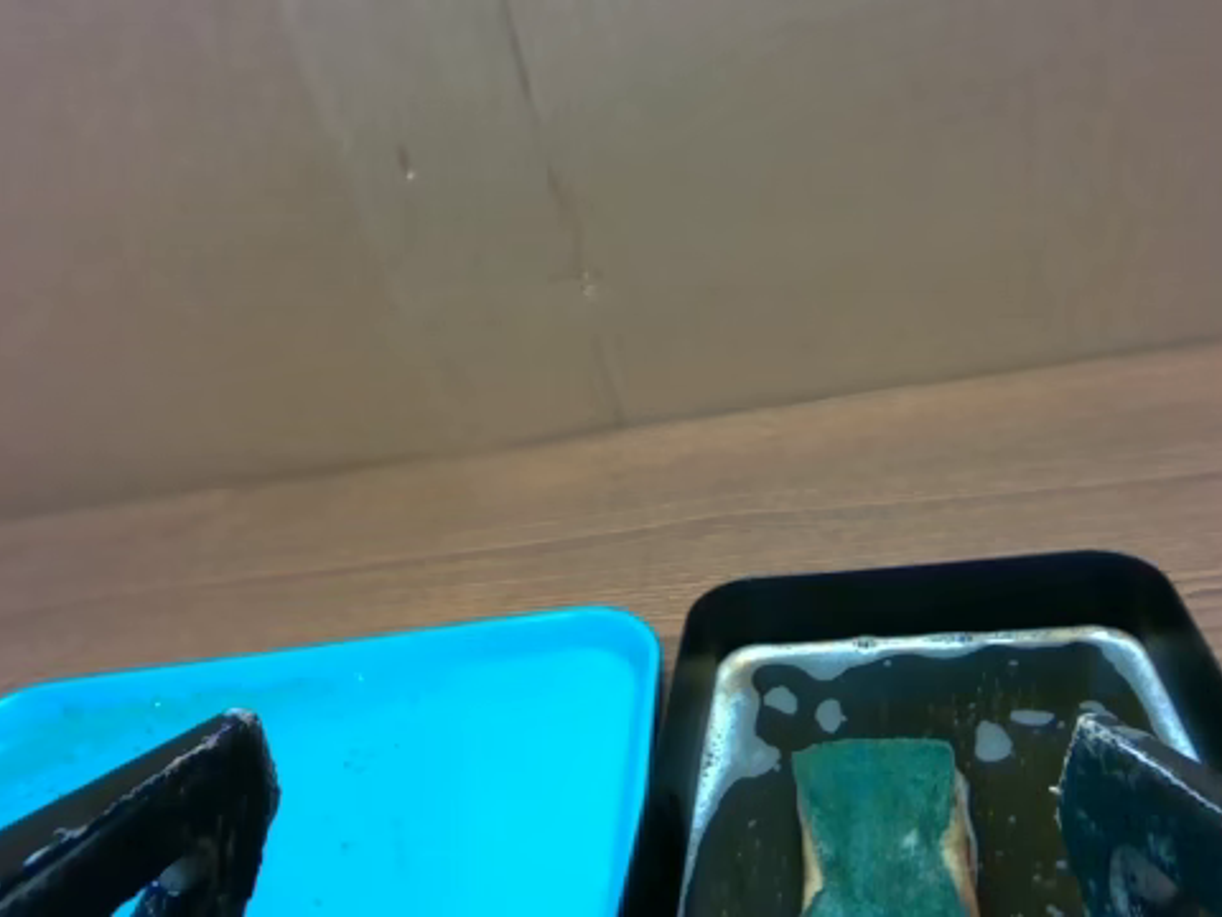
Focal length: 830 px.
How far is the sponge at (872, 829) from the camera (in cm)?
25.7
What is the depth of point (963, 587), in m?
0.345
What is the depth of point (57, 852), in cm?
6.3
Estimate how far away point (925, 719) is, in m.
0.317
